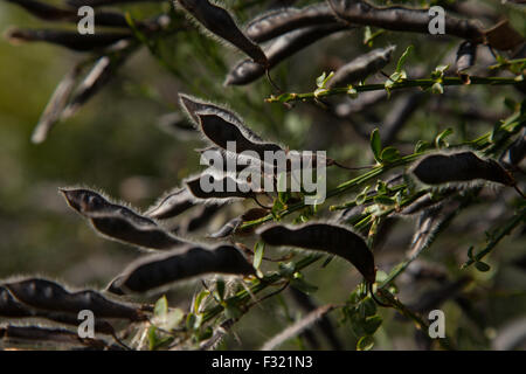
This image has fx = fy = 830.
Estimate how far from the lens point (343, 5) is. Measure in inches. 10.7 inches.
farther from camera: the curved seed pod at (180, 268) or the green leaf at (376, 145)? The green leaf.
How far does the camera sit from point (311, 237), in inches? 9.4 inches.
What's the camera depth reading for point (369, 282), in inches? 10.2 inches.
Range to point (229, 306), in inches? 9.8 inches.
